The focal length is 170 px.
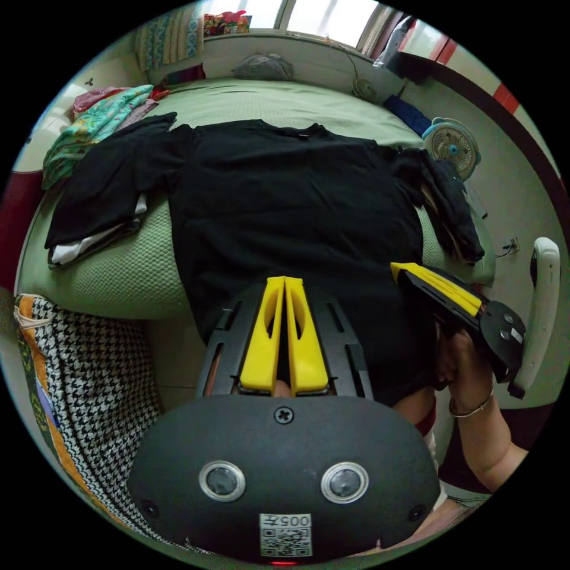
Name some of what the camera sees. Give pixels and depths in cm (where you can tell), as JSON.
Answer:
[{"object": "small fan", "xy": [452, 146]}, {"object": "black t-shirt", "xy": [291, 196], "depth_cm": 25.3}, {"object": "green bed", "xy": [119, 279]}]

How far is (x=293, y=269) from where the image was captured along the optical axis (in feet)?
0.76

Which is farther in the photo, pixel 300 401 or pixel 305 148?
pixel 305 148

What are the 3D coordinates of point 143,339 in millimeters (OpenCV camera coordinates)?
(-592, 201, 509)

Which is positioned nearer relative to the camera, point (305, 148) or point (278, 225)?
point (278, 225)

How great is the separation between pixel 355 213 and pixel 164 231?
327 millimetres

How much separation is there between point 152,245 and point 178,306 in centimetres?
10.7

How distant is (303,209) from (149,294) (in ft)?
0.93

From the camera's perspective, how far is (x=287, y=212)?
245 mm

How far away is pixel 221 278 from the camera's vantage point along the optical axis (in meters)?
0.21

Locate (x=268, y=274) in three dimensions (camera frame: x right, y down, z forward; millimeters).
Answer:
(-28, -21, 222)

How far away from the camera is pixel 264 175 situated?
25.5cm

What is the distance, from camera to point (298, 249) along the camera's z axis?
236 millimetres

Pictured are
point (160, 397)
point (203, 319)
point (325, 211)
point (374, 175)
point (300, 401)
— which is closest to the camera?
point (300, 401)

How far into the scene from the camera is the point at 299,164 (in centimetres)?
27.5

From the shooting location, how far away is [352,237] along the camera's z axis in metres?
0.25

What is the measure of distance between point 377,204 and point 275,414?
0.36 metres

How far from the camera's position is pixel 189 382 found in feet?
1.85
